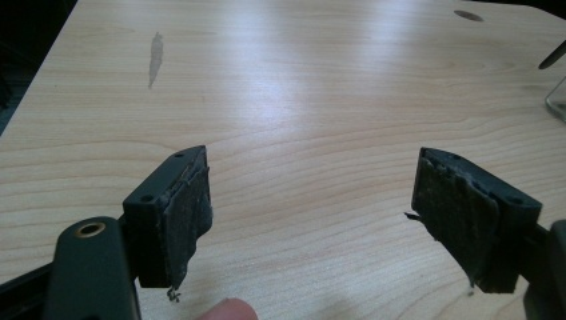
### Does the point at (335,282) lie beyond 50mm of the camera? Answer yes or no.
Yes.

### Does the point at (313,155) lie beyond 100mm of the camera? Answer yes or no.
Yes.

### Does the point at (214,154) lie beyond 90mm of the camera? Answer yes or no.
Yes.

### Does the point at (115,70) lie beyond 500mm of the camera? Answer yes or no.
No.

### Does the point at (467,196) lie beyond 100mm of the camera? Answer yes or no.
No.

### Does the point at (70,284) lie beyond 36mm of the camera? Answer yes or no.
Yes.

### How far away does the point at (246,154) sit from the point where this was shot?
168mm.

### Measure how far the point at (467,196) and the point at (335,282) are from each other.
70mm.

